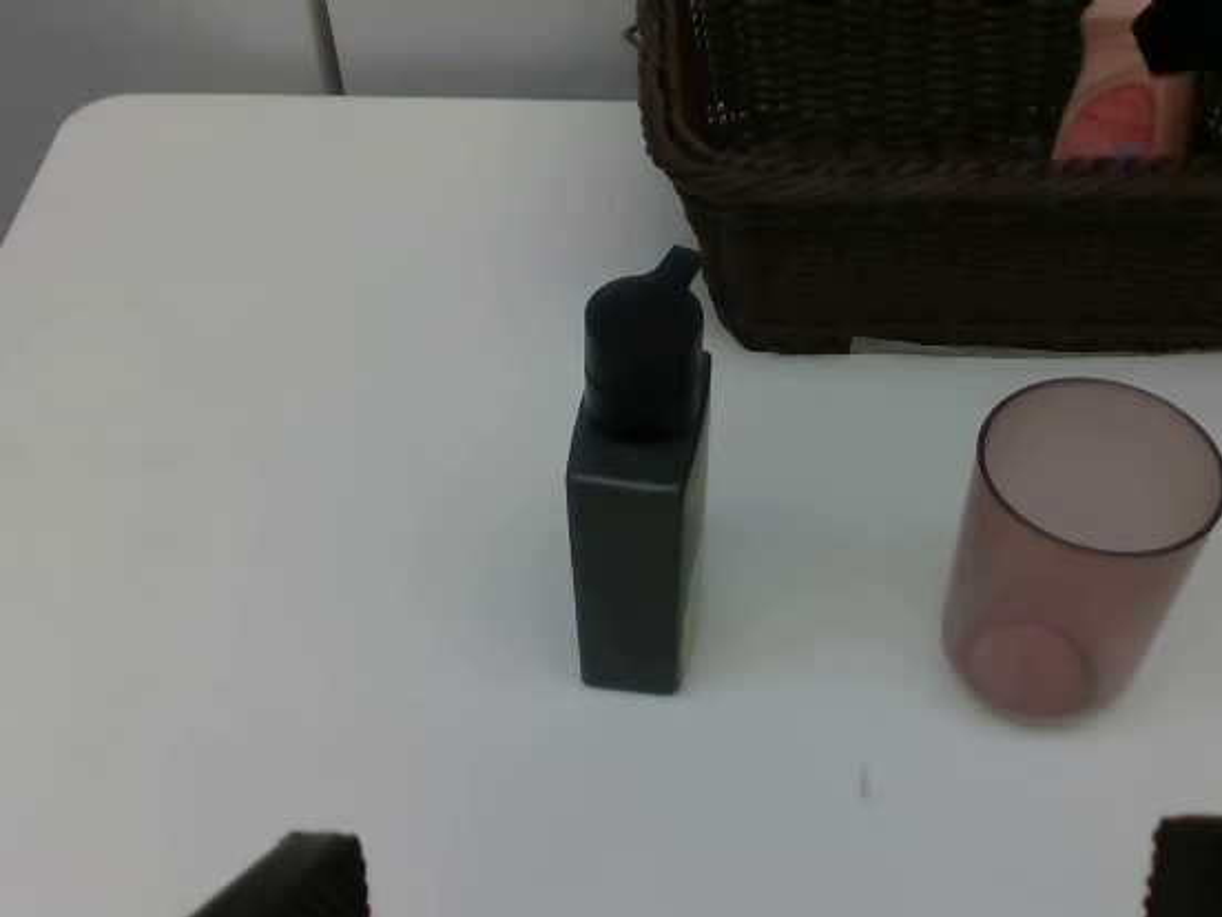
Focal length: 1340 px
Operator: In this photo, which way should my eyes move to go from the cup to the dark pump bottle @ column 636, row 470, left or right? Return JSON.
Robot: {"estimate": "left"}
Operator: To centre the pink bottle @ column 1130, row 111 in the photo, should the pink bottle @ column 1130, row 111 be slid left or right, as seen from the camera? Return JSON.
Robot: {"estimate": "left"}
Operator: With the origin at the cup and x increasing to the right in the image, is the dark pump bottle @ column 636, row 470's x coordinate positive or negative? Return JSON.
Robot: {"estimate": "negative"}
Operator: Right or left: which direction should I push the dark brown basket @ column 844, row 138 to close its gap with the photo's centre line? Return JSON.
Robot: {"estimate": "left"}
